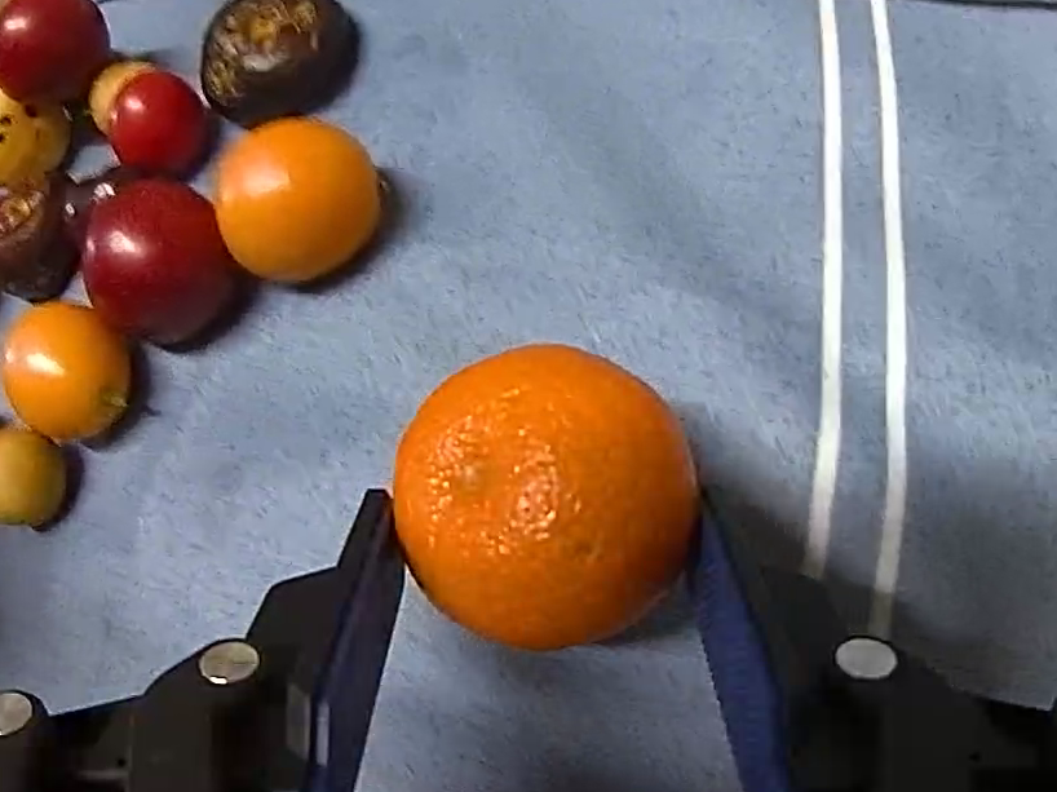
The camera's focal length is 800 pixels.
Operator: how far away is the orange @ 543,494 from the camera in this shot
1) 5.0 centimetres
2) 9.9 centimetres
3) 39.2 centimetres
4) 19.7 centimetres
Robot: 2
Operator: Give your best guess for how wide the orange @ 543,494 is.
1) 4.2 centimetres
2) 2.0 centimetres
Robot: 1
